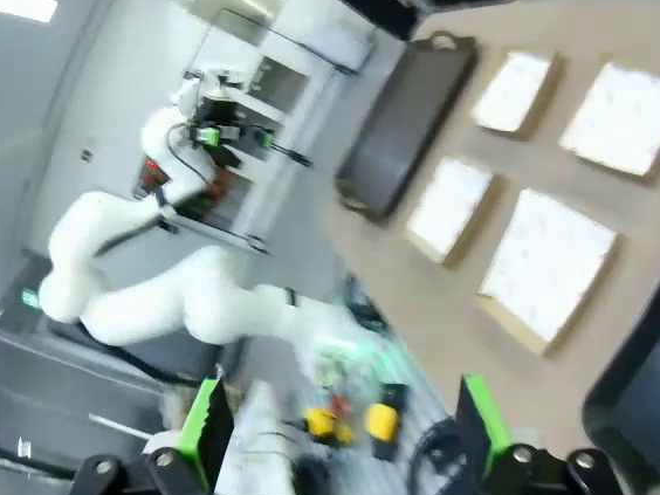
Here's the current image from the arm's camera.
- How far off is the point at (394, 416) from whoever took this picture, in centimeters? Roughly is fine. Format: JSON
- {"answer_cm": 73}
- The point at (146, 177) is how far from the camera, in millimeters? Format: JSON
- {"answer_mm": 3869}
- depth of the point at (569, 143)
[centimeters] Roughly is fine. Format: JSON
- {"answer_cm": 43}
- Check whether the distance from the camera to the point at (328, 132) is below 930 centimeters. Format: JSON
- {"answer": true}
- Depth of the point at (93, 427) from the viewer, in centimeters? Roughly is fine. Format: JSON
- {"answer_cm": 305}
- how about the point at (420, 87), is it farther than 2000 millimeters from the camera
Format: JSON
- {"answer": false}
